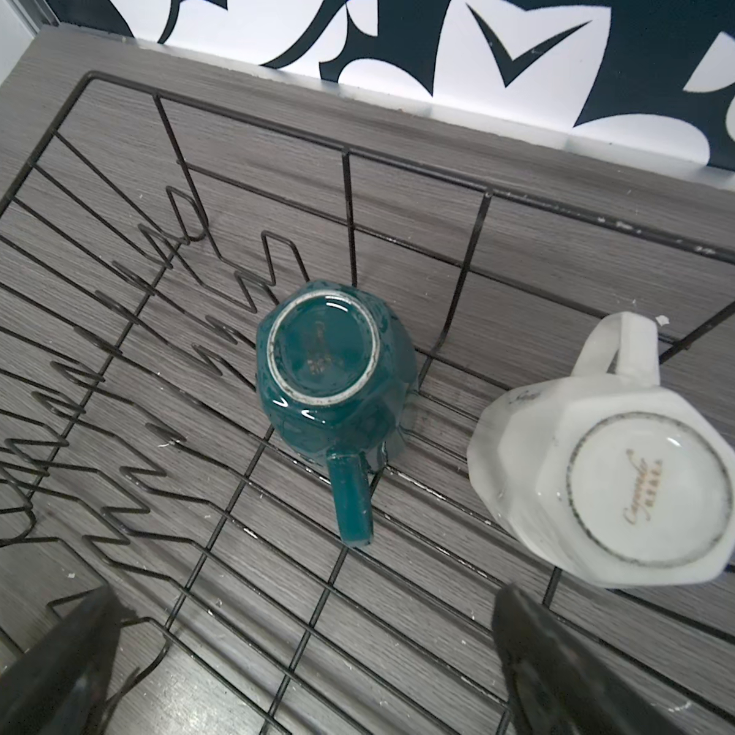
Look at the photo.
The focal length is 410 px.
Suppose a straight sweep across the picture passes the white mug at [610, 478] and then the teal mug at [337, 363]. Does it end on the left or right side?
left
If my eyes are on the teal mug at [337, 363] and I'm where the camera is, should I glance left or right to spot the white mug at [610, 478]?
right
